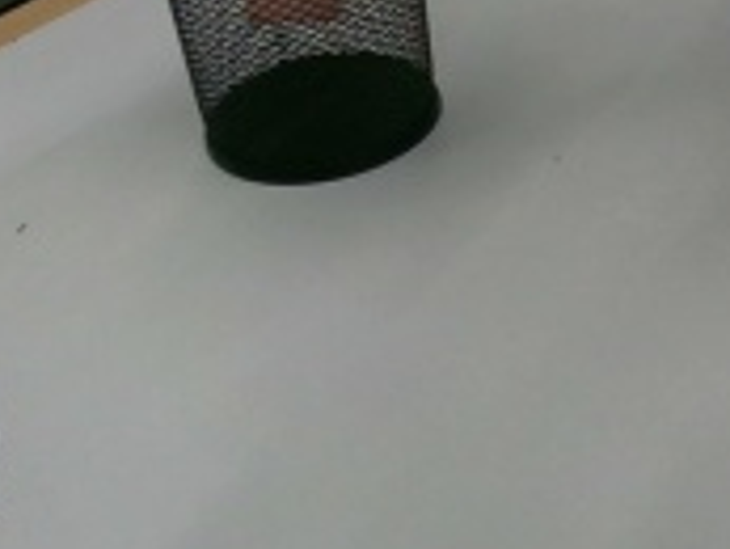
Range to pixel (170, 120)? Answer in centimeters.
35.2
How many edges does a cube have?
A cube has twelve edges.
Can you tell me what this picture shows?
A dark mesh desk holder with something reddish inside stands on a plain whitish surface, with its top cut off by the edge of the picture.
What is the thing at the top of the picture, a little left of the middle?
It is a dark wire mesh holder with a solid round base.
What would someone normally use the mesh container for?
Holding pens and pencils
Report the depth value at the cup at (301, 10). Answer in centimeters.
26.7
